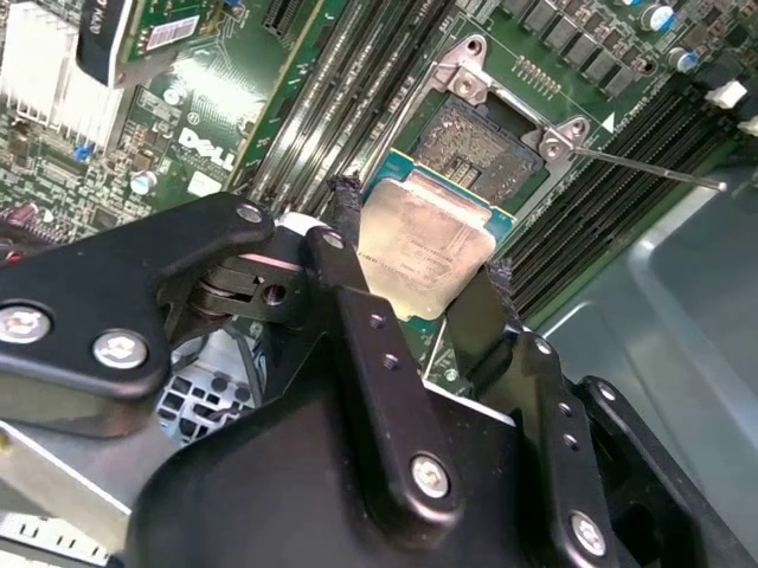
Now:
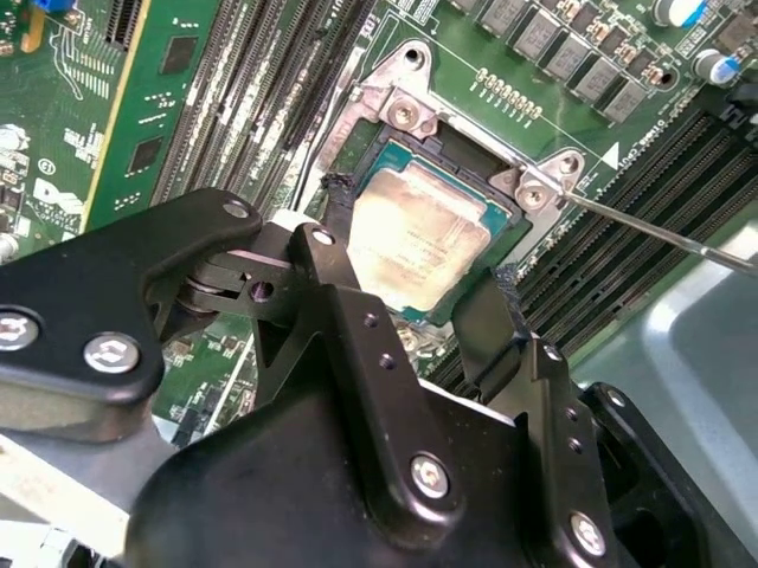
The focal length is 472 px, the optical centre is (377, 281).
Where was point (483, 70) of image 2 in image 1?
[521, 57]
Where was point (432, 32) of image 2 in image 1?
[488, 29]
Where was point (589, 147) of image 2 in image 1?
[593, 115]
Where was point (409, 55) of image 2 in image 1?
[471, 44]
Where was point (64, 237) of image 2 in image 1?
[195, 175]
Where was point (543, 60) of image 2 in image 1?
[564, 51]
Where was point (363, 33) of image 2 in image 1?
[440, 28]
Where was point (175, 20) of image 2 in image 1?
[326, 14]
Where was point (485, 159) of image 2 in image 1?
[518, 121]
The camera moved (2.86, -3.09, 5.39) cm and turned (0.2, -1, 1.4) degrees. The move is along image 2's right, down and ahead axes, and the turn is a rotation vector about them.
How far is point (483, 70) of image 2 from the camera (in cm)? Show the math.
In image 1: (521, 57)
Lens distortion: small
With the camera's turn undone = (521, 57) rotated by (-0.2, 1, -1.4) degrees = (524, 54)
Shift in x = 524 - 483 = 41 px
Pixels from centre = 524 - 377 = 147 px
Depth = (focal length * move right - pixels from centre * move ahead) / shift = (472 * 2.86 - 147 * 5.39) / 41 = (1349.92 - 792.33) / 41 = 557.59 / 41 = 13.6 cm
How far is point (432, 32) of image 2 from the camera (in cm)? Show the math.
In image 1: (488, 29)
Lens distortion: small
With the camera's turn undone = (488, 29) rotated by (-0.2, 1, -1.4) degrees = (490, 27)
Shift in x = 490 - 432 = 58 px
Pixels from centre = 490 - 377 = 113 px
Depth = (focal length * move right - pixels from centre * move ahead) / shift = (472 * 2.86 - 113 * 5.39) / 58 = (1349.92 - 609.07) / 58 = 740.85 / 58 = 12.8 cm
